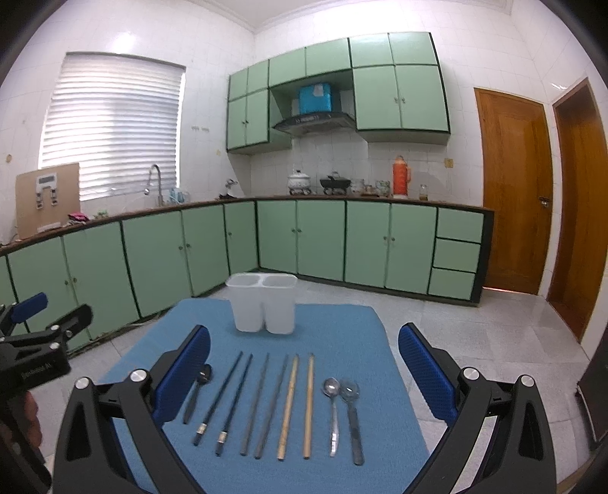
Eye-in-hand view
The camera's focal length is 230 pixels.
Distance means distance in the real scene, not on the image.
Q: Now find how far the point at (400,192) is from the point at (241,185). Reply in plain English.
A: Between the point at (241,185) and the point at (400,192), the distance is 1.99 metres.
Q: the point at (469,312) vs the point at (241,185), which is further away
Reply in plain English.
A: Out of the point at (469,312) and the point at (241,185), the one further from the camera is the point at (241,185).
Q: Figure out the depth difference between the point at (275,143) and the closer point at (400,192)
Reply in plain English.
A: From the viewpoint, the point at (275,143) is farther than the point at (400,192) by approximately 0.61 metres.
